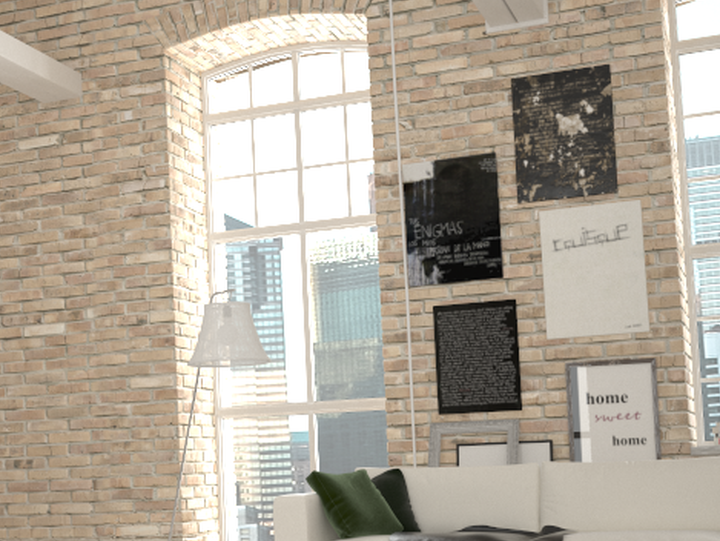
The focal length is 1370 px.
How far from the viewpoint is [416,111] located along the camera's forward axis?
352 inches

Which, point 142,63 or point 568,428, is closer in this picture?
point 568,428

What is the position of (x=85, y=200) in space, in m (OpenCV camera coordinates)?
(-1.93, -0.50, 9.54)

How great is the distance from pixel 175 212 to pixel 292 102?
1216mm

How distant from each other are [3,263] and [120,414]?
144 centimetres

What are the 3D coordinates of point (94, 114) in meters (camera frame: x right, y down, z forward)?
(-1.87, -1.10, 9.60)

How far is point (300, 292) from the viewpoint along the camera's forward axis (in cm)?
974

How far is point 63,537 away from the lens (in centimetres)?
927

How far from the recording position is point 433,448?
854cm

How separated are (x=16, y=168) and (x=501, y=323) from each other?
145 inches

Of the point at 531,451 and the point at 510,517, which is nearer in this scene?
the point at 510,517

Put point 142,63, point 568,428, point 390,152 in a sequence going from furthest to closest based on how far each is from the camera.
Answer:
point 142,63 > point 390,152 > point 568,428

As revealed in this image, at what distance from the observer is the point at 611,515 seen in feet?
22.7

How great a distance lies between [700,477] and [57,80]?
4.98 meters

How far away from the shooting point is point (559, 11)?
8766 millimetres

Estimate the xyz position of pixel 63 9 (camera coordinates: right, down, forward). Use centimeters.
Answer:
(-212, -187, 976)

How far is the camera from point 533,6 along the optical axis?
8535 millimetres

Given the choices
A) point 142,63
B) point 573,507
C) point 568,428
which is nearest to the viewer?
point 573,507

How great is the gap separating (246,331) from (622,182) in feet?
8.70

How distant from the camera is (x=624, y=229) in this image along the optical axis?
8.45 metres

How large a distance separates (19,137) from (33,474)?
95.7 inches

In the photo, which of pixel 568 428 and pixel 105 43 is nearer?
pixel 568 428

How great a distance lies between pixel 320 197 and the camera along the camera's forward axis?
979cm
